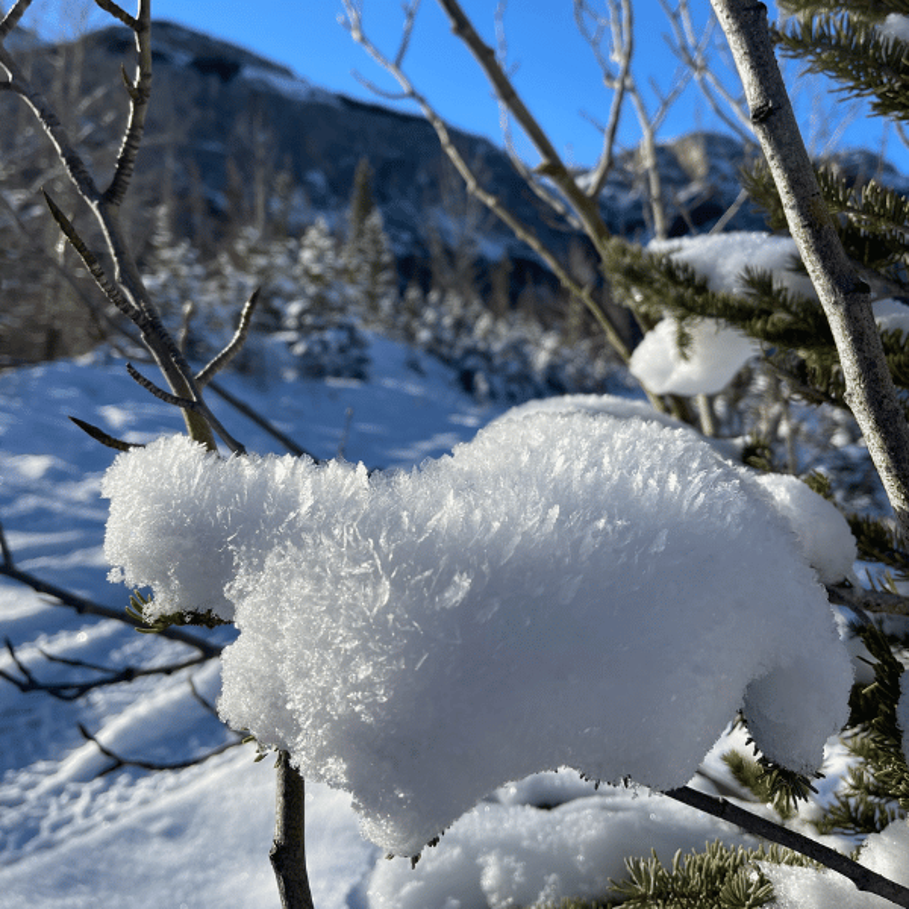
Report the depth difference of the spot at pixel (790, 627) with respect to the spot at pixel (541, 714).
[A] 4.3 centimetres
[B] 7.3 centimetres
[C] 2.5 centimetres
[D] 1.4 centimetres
[A] 4.3 centimetres
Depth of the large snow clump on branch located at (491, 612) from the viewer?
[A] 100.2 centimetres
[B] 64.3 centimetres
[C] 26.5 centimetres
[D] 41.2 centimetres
[C] 26.5 centimetres
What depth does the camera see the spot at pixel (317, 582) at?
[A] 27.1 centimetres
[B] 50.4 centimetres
[A] 27.1 centimetres
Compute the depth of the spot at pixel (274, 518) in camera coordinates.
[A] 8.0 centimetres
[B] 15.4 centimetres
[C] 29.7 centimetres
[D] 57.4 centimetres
[C] 29.7 centimetres
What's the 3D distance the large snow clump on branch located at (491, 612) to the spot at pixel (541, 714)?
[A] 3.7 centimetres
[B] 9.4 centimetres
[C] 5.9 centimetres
[A] 3.7 centimetres
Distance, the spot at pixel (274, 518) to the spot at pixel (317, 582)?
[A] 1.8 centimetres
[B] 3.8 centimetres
[B] 3.8 centimetres
